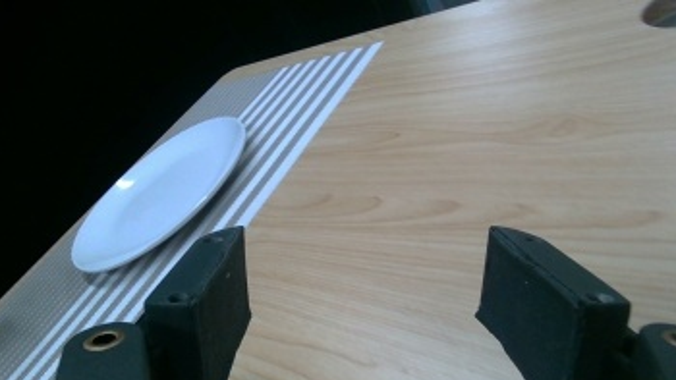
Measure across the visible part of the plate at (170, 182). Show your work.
True span ≈ 20.4 cm
Edges: (76, 265), (241, 123)
Apparent span = √((241 - 76)² + (265 - 123)²) = 218 px
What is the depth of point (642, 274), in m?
0.152
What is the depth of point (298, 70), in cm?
48.0
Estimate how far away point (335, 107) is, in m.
0.367
